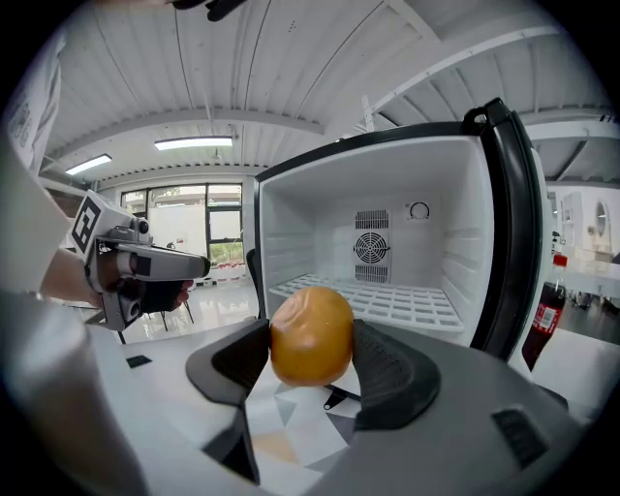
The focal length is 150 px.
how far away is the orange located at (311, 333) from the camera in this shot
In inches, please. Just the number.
3.2

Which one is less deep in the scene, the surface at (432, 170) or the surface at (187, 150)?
surface at (432, 170)

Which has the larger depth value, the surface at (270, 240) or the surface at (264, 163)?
surface at (264, 163)

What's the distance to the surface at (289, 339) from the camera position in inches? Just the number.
3.2

